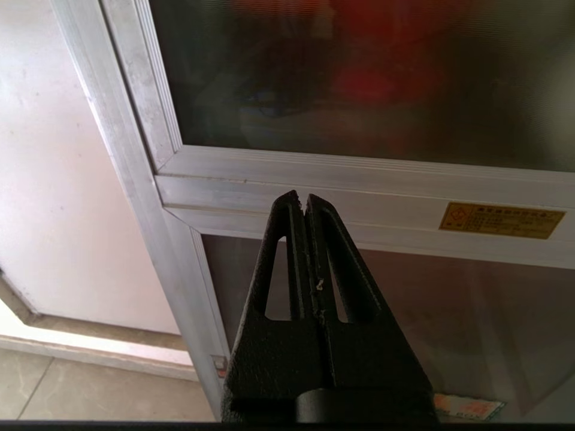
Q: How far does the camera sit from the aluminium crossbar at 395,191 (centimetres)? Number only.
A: 33.5
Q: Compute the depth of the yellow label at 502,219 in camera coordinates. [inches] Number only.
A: 13.3
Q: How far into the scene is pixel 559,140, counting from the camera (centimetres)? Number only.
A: 30.1
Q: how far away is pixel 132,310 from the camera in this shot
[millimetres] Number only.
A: 1006
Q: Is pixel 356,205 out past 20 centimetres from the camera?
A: yes
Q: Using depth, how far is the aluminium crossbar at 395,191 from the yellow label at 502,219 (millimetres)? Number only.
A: 95
